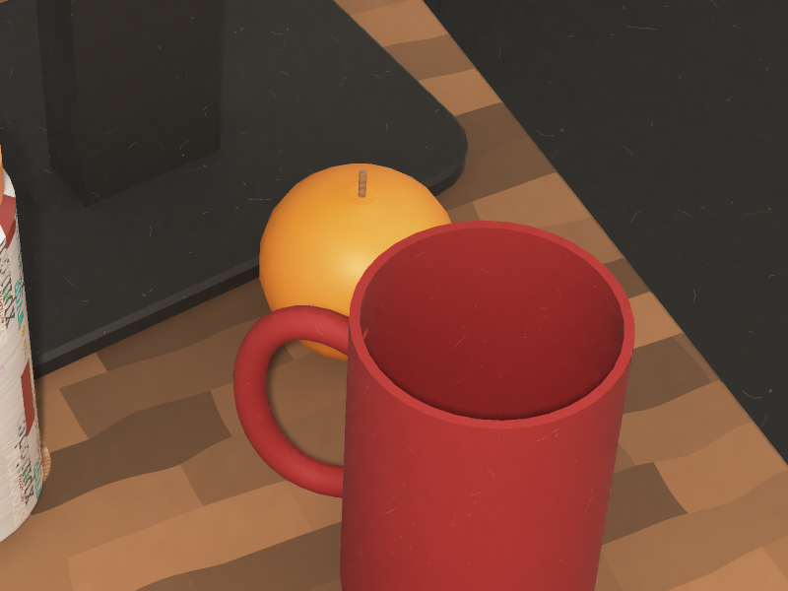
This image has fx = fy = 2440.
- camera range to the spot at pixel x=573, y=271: 699mm
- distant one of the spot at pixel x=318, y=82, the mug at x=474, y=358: the spot at pixel x=318, y=82
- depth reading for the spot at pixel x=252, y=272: 833mm
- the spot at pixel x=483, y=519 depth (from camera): 675mm
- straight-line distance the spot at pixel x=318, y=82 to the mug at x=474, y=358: 192mm
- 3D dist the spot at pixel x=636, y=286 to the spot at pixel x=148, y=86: 182mm
